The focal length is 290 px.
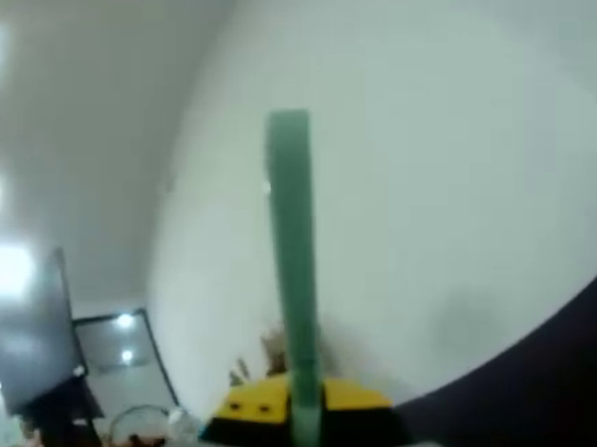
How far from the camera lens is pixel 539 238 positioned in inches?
14.19

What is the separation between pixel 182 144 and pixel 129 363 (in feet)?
6.672

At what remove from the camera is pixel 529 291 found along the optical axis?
37.1 cm

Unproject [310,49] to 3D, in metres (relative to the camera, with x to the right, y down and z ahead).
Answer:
(0.033, -0.526, 0.746)

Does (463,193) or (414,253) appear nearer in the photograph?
(463,193)

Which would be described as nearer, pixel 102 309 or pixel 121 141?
pixel 121 141

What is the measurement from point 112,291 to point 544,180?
2822 mm

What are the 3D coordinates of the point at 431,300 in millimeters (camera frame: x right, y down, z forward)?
(271, 155, 521)

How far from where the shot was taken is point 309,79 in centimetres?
75.4

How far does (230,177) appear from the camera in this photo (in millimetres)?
1081

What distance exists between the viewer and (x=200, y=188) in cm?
129.3

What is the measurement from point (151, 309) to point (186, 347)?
2.934ft

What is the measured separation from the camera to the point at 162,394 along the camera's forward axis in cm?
199.2

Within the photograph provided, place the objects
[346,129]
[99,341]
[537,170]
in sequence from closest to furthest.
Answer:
[537,170] < [346,129] < [99,341]

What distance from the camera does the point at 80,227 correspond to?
1561mm

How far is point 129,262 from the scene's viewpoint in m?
2.052

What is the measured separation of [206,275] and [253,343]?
0.438m

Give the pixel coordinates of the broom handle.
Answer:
(294,265)
